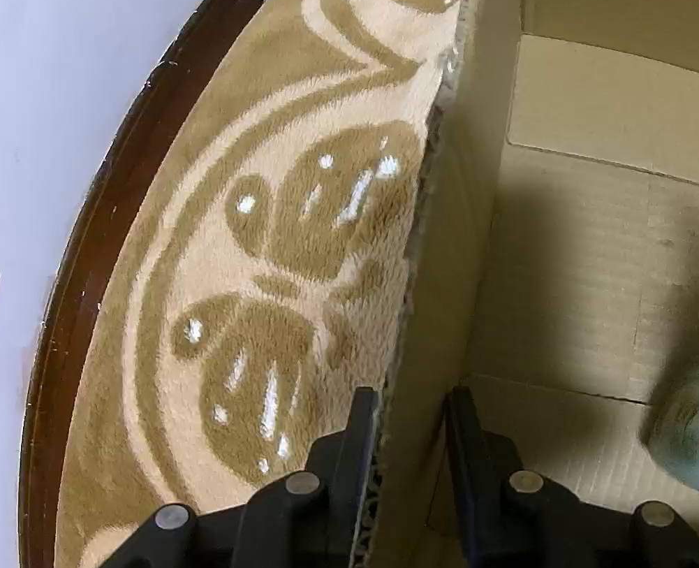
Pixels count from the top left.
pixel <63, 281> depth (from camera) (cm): 86.9
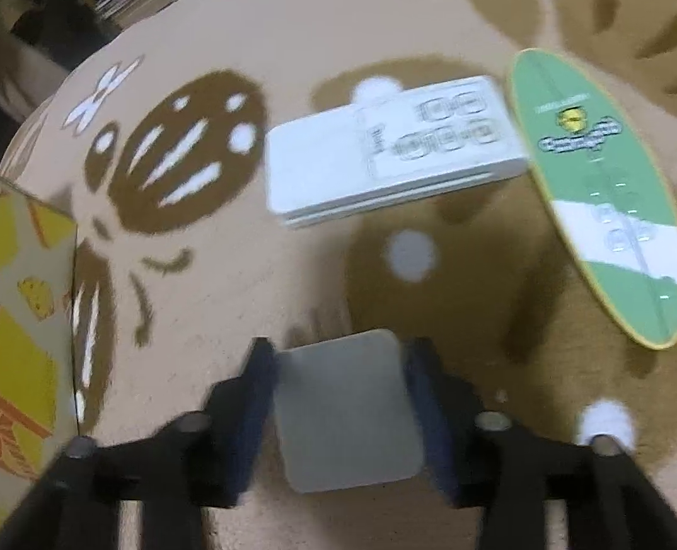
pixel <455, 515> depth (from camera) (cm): 11.6
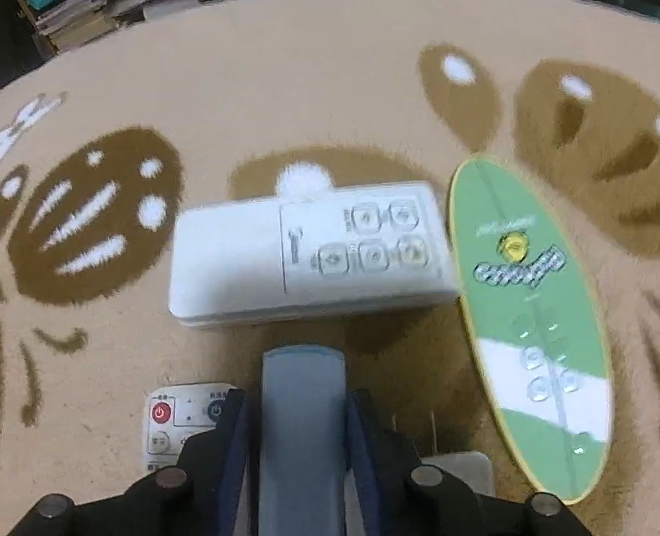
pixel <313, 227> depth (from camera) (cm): 15.4
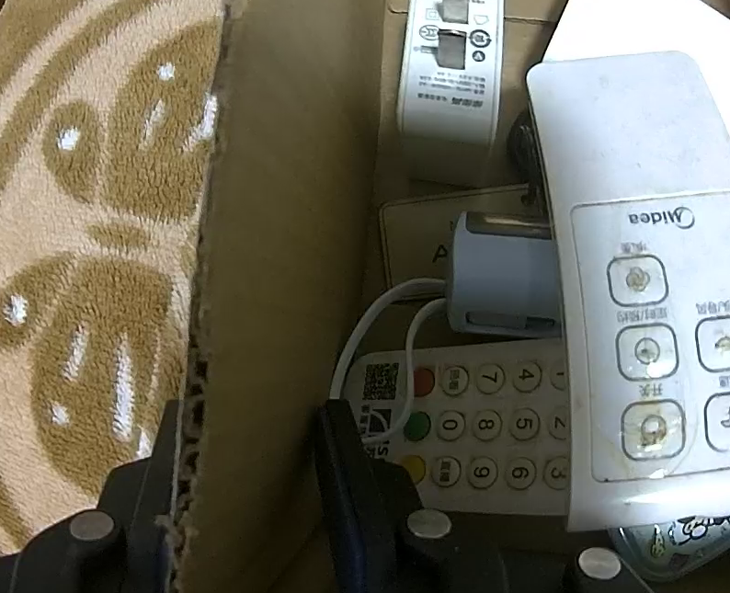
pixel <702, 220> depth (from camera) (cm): 10.5
